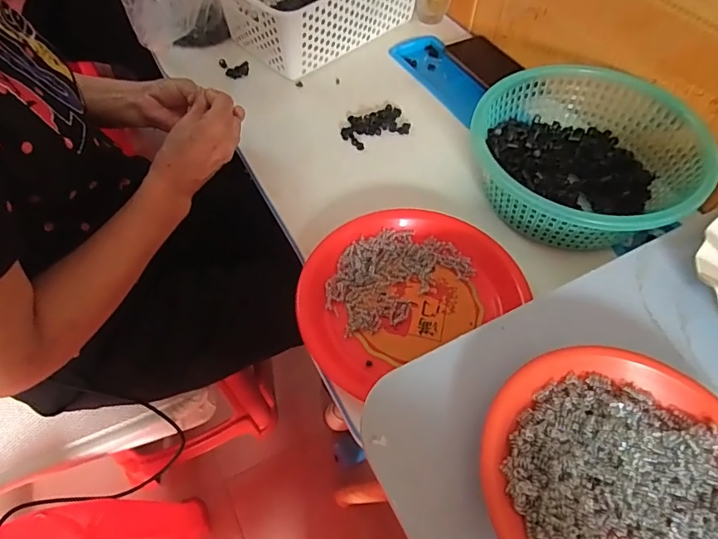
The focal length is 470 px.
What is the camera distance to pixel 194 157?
471 millimetres

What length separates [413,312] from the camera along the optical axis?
0.49 meters

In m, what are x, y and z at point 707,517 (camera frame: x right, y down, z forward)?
(0.228, 0.164, 0.337)

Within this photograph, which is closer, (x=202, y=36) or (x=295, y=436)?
(x=202, y=36)

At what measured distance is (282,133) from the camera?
2.106ft

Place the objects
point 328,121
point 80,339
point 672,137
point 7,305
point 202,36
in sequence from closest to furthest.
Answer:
point 7,305
point 80,339
point 672,137
point 328,121
point 202,36

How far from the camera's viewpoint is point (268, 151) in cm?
62.0

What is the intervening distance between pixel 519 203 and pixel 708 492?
283mm

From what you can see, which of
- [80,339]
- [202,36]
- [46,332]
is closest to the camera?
[46,332]

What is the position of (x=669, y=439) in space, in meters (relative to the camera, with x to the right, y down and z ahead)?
(0.219, 0.120, 0.360)

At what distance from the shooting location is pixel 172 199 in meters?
0.47

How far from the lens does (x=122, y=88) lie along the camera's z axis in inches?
22.31

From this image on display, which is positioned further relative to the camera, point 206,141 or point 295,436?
point 295,436

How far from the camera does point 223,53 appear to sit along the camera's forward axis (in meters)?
0.73

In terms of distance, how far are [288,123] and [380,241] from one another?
244 mm

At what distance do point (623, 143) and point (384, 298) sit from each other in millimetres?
357

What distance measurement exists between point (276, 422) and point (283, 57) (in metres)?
0.72

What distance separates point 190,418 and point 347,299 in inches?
12.71

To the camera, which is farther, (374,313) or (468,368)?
(374,313)

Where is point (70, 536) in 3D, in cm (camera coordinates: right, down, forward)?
(-33.6, 30.9, 52.5)

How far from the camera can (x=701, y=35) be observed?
0.51 metres

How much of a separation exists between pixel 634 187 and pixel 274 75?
502 mm

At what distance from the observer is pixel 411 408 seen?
0.37 metres
